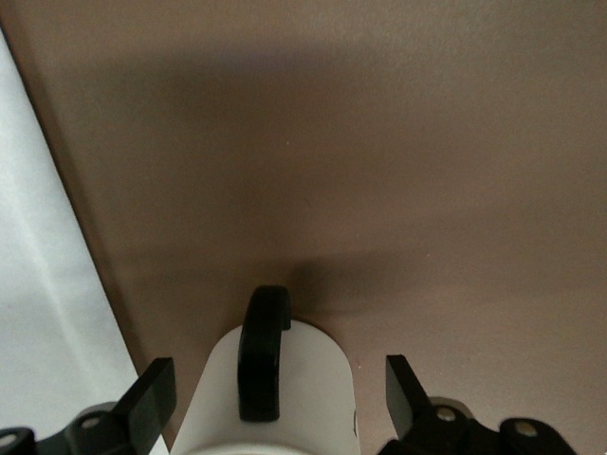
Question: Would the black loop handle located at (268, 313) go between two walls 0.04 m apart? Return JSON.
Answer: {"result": true}

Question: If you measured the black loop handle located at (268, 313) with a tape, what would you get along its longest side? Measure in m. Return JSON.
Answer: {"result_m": 0.058}

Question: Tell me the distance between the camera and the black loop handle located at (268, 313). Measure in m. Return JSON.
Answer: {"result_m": 0.158}

